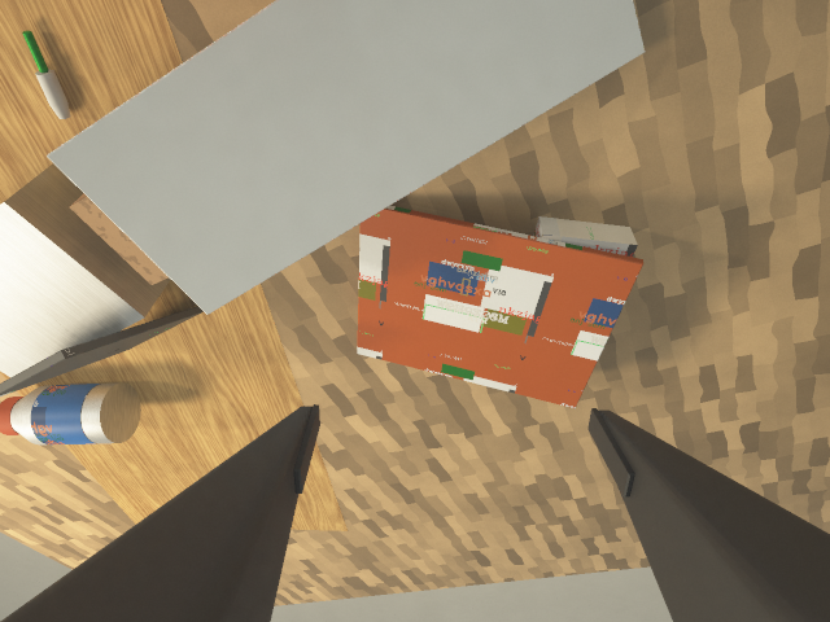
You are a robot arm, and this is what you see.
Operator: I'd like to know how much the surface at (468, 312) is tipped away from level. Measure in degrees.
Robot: 10 deg.
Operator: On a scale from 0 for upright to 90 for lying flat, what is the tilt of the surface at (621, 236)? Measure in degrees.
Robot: 1 deg.
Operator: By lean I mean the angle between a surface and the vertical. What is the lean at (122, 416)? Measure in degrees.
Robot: 0 deg.
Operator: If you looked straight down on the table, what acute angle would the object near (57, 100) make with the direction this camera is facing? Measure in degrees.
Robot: 5 deg.
